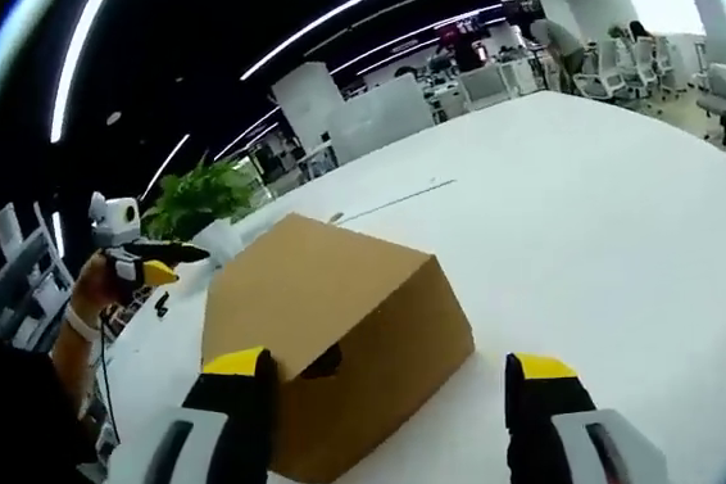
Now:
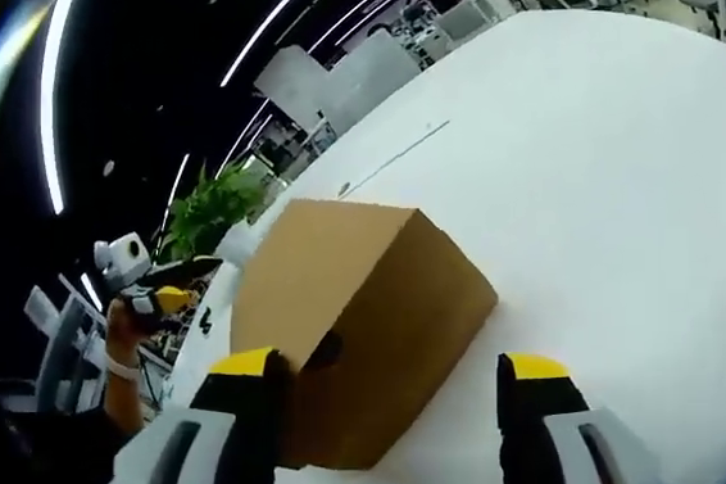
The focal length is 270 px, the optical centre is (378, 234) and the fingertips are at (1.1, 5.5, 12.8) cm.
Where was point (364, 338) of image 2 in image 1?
[362, 356]
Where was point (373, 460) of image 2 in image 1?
[334, 476]
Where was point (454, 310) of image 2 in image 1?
[441, 349]
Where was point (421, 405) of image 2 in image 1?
[392, 429]
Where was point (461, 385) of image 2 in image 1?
[431, 417]
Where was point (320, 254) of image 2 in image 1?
[325, 273]
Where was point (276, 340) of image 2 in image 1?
[266, 342]
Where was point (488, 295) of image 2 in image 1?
[469, 344]
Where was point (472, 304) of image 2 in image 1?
[456, 348]
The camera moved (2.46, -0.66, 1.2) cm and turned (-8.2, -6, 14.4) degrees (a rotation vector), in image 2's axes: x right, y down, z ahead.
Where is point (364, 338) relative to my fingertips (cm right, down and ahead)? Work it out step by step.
Same point in image 1: (362, 356)
Lens distortion: small
Corrected for the turn = (362, 356) rotated by (8.2, 6, -14.4) degrees = (415, 309)
Parallax in x = 415 - 364 = 51 px
Pixels from centre = 415 - 378 = 37 px
Depth = (focal length * move right - pixels from centre * move ahead) / parallax = (270 * 2.46 - 37 * 1.2) / 51 = (664.2 - 44.4) / 51 = 619.8 / 51 = 12.2 cm
Right of the camera: about -0.7 cm
Down from the camera: about 5.0 cm
From the fingertips = (right, down, depth) - fingertips = (-0.7, 5.0, 12.2) - (1.1, 5.5, 12.8) = (-1.8, -0.5, -0.6) cm
Between the fingers? yes
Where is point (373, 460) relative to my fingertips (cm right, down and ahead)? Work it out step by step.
Same point in image 1: (334, 476)
Lens distortion: too large to triangulate
Estimated depth: about 13.4 cm
Right of the camera: about -0.3 cm
Down from the camera: about 15.2 cm
From the fingertips = (right, down, depth) - fingertips = (-0.3, 15.2, 13.4) - (1.1, 5.5, 12.8) = (-1.4, 9.7, 0.6) cm
Between the fingers? no
